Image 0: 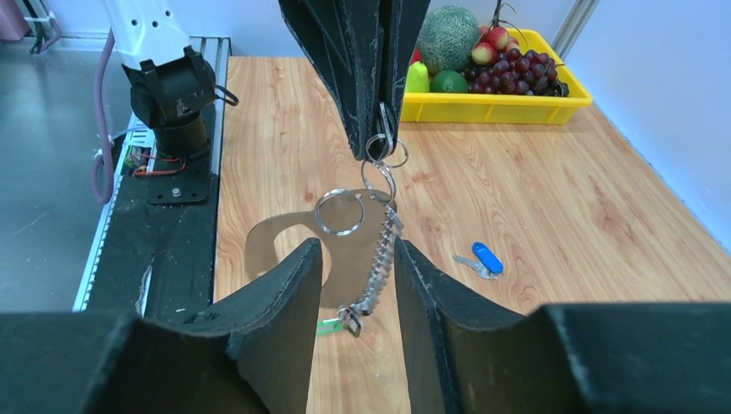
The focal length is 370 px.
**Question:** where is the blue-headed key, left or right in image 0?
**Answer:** right

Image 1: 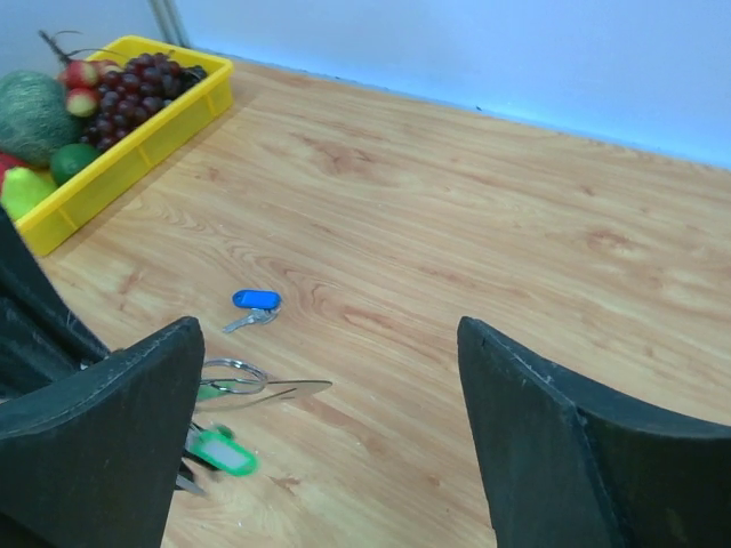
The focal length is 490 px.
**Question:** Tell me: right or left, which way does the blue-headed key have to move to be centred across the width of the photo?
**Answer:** right

